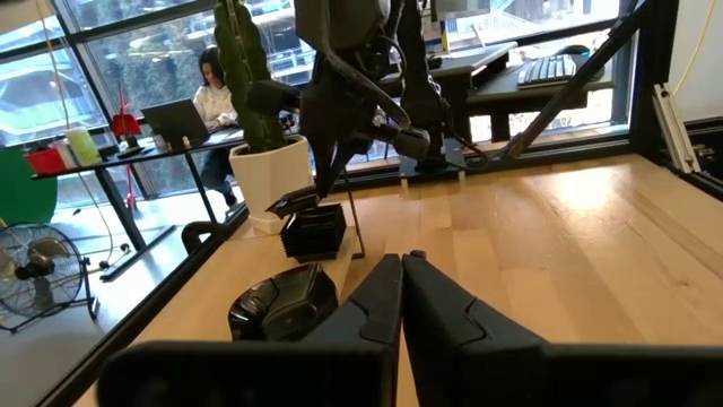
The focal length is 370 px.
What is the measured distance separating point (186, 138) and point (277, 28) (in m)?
1.42

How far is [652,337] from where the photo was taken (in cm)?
29.6

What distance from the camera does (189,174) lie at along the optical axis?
3.47m

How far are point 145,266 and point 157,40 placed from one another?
191.8 centimetres

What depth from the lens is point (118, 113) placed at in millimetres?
3236

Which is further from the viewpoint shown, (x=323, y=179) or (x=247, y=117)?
(x=247, y=117)

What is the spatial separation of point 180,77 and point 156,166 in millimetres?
900

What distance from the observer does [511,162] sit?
671 mm

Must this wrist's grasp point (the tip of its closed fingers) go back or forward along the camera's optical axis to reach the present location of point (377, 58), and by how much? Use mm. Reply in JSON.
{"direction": "forward", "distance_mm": 215}

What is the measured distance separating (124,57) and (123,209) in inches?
57.06

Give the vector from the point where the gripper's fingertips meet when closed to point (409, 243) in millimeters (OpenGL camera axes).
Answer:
(52, -32, -401)

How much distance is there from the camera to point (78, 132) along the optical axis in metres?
2.15

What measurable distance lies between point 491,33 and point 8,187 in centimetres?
425.9

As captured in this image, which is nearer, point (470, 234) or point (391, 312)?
point (391, 312)

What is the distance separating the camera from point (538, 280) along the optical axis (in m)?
0.39

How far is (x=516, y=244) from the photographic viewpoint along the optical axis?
0.46 m

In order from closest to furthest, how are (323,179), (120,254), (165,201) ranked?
1. (323,179)
2. (120,254)
3. (165,201)

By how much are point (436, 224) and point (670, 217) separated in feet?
0.94

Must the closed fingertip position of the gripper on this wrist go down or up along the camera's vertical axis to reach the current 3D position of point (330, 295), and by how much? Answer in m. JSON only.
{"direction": "down", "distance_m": 0.066}

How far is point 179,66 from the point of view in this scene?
3123 millimetres

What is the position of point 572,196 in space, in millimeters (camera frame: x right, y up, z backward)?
(307, 16, -539)

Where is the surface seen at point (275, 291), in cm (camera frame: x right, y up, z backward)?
(-8.3, -7.8, -33.9)

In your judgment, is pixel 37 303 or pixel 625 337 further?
pixel 37 303

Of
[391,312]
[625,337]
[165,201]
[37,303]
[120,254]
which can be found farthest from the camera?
[165,201]

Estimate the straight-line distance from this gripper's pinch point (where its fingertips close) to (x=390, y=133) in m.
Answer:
0.26

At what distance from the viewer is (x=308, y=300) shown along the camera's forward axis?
0.34 metres

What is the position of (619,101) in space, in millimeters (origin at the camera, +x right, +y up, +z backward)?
(473, 197, -672)
